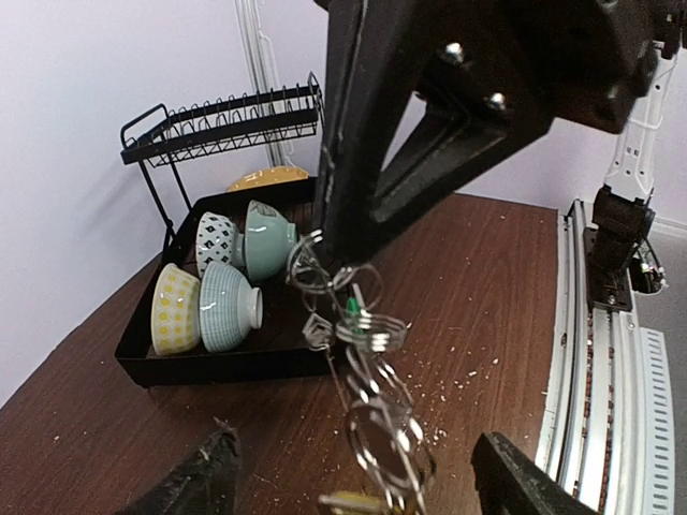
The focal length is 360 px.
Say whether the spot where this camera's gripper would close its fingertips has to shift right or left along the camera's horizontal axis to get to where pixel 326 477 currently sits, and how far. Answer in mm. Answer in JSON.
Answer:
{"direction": "left", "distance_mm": 27}

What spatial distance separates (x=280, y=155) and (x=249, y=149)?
9.5 centimetres

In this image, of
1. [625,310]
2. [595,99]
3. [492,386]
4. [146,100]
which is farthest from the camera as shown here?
[146,100]

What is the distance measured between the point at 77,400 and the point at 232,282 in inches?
12.11

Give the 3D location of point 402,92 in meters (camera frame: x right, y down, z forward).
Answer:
(0.011, -0.040, 0.075)

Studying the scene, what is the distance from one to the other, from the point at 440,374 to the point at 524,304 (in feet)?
0.533

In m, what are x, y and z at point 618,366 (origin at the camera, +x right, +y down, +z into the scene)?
(0.316, 0.117, 0.341)

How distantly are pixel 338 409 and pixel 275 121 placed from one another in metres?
0.326

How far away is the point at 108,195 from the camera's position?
0.535m

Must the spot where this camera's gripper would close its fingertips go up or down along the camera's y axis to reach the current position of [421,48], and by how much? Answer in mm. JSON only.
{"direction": "up", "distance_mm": 100}

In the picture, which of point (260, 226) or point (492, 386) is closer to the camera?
point (492, 386)

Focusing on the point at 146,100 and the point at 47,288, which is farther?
the point at 146,100

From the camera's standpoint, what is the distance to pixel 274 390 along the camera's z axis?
390 mm

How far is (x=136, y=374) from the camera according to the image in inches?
14.21

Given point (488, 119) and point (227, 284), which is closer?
point (488, 119)

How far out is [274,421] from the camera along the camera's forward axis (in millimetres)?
358

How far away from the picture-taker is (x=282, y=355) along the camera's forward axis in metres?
0.348

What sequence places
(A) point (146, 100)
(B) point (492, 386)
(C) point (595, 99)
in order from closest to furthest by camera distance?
(C) point (595, 99) → (B) point (492, 386) → (A) point (146, 100)

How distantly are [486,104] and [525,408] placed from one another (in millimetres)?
342

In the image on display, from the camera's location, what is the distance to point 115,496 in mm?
282

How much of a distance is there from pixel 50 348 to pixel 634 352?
2.891 ft

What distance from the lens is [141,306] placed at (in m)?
0.422

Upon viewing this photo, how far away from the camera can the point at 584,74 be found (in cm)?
6.9

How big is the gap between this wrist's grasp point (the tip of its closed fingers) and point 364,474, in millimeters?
253

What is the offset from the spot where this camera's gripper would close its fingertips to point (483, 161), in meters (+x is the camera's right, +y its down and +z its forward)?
(0.037, -0.083, 0.004)

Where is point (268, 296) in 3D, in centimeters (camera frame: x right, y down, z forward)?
(-12.1, 4.0, 50.3)

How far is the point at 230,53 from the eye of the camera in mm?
701
